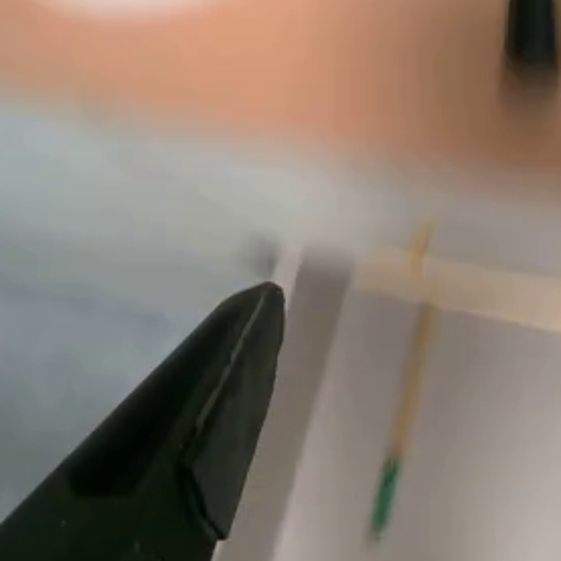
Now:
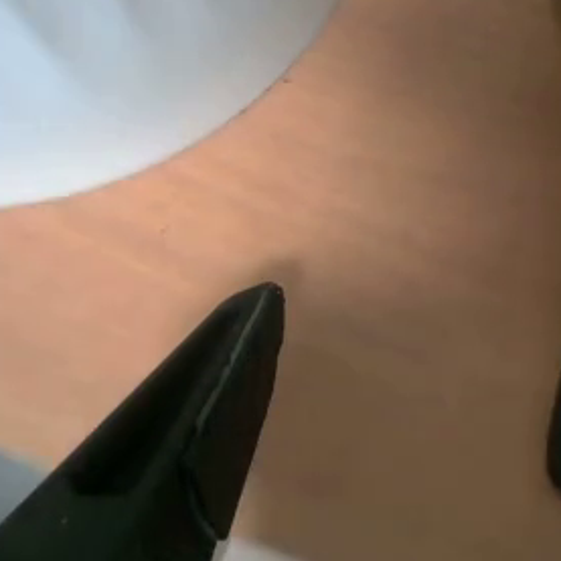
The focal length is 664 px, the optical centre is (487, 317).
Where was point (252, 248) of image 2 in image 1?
[319, 4]
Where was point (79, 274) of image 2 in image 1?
[225, 30]
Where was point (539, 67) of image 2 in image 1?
out of view
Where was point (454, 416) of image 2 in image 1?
[447, 73]
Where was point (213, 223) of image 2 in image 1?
out of view
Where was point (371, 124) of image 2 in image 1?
out of view
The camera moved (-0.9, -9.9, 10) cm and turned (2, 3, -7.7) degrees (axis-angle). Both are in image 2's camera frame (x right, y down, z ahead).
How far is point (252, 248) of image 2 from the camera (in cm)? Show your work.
In image 1: (319, 4)
Lens distortion: small
Without the rotation = (319, 4) rotated by (-2, -3, 7.7) degrees = (327, 6)
Shift in y = 6 - 248 = -242 px
Pixels from centre = 6 - 317 = -311 px
Depth = (focal length × move down - pixels from centre × move ahead) / shift = (664 × (-9.9) - (-311) × 10) / (-242) = (-6573.6 - (-3110)) / (-242) = -3463.6 / (-242) = 14.3 cm
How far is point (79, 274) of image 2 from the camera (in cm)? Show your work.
In image 1: (225, 30)
Lens distortion: small
Without the rotation = (225, 30) rotated by (-2, -3, 7.7) degrees = (228, 17)
Shift in y = 17 - 274 = -257 px
Pixels from centre = 17 - 317 = -300 px
Depth = (focal length × move down - pixels from centre × move ahead) / shift = (664 × (-9.9) - (-300) × 10) / (-257) = (-6573.6 - (-3000)) / (-257) = -3573.6 / (-257) = 13.9 cm
